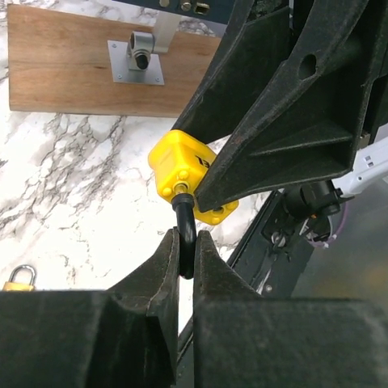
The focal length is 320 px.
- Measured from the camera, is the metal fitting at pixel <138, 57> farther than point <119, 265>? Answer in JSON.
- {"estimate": true}
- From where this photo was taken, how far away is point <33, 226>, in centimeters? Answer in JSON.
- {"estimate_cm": 47.2}
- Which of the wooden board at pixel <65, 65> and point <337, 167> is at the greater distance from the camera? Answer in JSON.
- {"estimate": "wooden board at pixel <65, 65>"}
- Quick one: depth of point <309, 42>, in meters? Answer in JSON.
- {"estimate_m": 0.116}
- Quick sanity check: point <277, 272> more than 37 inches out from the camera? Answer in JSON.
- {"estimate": false}
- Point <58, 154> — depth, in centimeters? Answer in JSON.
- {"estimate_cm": 52.5}
